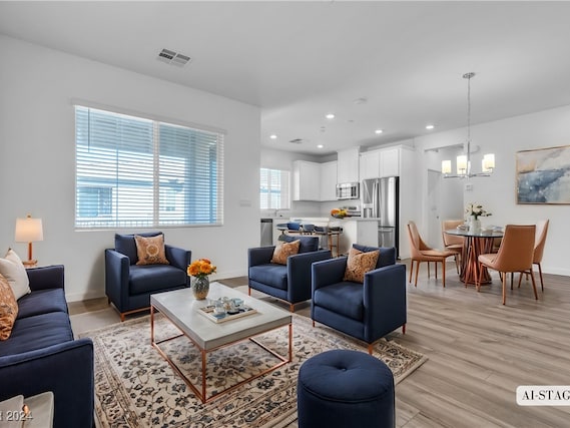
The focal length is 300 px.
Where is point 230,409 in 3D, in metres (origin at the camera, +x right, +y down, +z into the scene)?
(-0.31, 1.11, 1.73)

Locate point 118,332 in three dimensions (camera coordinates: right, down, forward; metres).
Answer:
(-1.50, 1.07, 2.79)

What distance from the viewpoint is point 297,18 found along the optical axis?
283 cm

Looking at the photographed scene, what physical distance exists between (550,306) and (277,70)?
4346mm

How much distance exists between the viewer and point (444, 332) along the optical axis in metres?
2.74

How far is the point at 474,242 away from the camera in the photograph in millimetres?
4418

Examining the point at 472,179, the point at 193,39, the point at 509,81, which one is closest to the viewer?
the point at 193,39

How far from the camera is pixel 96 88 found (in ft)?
12.5

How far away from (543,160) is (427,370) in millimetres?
5025

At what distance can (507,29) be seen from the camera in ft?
9.38

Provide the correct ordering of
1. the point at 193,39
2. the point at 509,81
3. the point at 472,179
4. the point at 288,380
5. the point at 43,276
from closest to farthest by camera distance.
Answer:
the point at 288,380
the point at 43,276
the point at 193,39
the point at 509,81
the point at 472,179

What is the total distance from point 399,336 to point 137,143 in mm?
3947

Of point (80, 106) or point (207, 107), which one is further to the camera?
point (207, 107)

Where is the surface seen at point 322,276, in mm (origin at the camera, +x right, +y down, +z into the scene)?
(349, 579, 2797)

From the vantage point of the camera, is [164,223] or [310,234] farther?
[310,234]

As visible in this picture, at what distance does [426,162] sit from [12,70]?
23.5 ft

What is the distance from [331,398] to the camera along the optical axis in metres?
1.26

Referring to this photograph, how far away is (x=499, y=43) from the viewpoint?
10.1 ft

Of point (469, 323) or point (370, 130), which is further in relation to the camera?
point (370, 130)

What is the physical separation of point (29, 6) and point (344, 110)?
13.7ft

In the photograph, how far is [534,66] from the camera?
357 cm

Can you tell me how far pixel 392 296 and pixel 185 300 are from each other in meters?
1.70

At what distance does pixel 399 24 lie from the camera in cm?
286
